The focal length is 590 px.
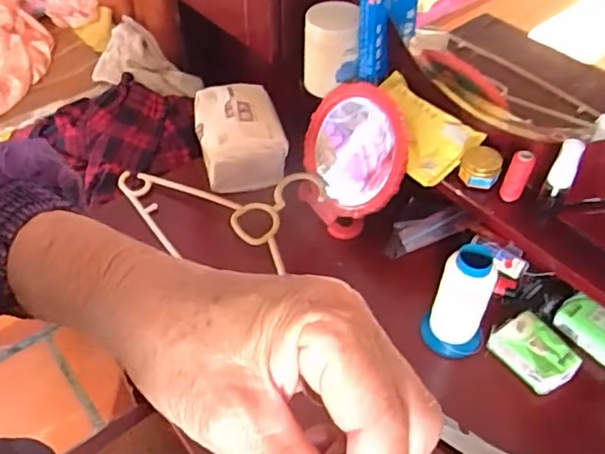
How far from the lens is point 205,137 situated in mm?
732

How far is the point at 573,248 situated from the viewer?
564 millimetres

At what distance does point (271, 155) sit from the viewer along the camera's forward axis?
71.9 centimetres

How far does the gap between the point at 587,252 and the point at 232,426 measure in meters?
0.473

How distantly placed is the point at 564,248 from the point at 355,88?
27.3 centimetres

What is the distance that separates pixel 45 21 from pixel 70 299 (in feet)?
3.433

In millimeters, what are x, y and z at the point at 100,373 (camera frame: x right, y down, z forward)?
(-440, 320, 1282)

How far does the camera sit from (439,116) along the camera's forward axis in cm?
63.3

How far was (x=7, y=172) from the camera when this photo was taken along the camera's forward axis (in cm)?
24.9

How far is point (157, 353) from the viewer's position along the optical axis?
0.643 ft

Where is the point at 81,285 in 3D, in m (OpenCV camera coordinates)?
(-0.081, 0.021, 0.214)

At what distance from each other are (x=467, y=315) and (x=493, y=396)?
10.3cm

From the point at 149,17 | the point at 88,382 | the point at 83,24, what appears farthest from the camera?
the point at 88,382

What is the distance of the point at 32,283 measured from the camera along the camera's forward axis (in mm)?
224

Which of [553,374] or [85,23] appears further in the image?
[85,23]

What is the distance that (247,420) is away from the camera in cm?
18.3

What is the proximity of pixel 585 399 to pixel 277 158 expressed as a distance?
41.8cm

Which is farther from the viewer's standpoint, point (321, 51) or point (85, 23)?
point (85, 23)

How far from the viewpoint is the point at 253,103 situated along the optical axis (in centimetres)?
75.3

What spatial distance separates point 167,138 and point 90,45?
1.058 ft

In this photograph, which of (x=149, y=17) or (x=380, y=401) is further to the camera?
(x=149, y=17)

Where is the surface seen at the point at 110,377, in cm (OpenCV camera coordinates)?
(-41.8, 32.9, 127.9)

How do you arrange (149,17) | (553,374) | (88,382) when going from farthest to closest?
(88,382)
(149,17)
(553,374)
